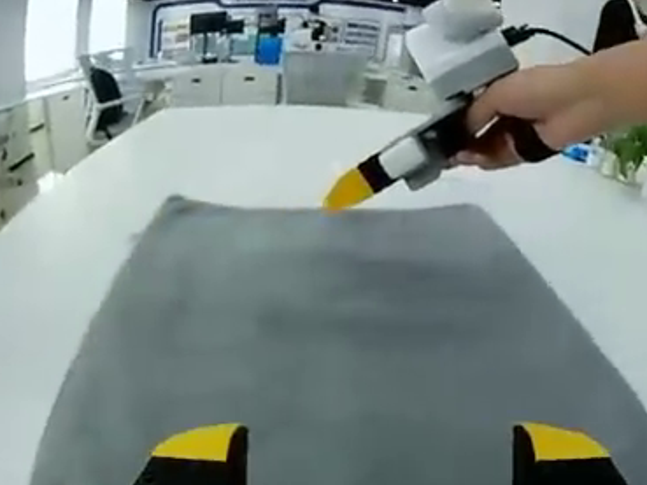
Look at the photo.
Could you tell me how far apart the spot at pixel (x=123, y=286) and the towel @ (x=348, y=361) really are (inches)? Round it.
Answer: around 8 in
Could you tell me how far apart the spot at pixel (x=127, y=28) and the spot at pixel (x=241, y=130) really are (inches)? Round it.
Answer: around 251 in
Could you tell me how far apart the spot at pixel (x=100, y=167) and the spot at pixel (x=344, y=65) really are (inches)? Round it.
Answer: around 88 in
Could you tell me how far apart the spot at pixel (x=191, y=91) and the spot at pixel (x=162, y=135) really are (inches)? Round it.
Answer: around 84 in
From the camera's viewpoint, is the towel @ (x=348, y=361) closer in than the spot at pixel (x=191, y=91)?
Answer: yep
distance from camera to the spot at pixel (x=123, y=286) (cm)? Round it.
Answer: around 27 cm
